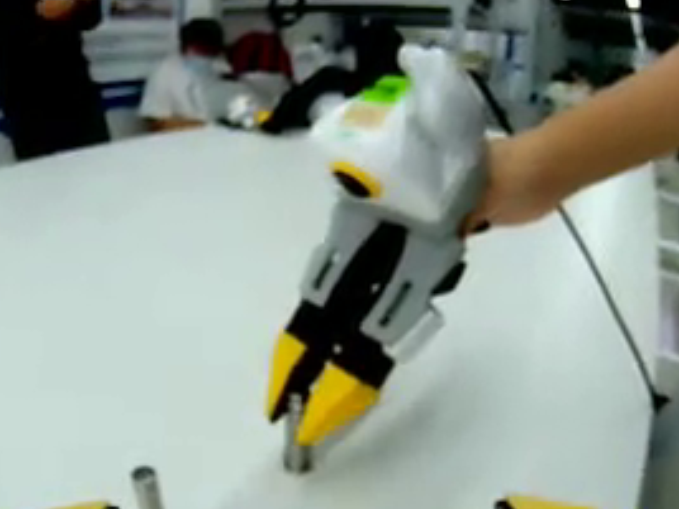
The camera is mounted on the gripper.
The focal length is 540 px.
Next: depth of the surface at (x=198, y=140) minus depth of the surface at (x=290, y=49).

About -152 cm

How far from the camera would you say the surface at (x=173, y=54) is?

About 261 cm

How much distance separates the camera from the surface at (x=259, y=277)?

About 54 cm

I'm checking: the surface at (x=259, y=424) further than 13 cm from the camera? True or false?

True

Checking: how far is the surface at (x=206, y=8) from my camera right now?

About 271 cm

